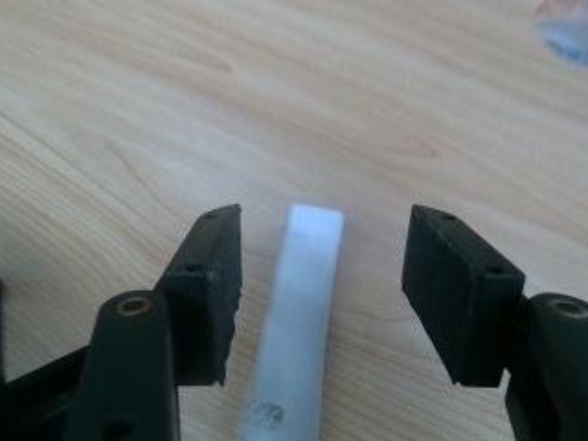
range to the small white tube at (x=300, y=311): 12 cm
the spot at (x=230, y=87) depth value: 18 cm
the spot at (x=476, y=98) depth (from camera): 18 cm
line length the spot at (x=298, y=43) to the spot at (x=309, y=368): 15 cm
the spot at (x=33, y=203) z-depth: 15 cm
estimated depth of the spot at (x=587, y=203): 16 cm
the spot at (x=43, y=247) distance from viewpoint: 15 cm
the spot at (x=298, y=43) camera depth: 19 cm
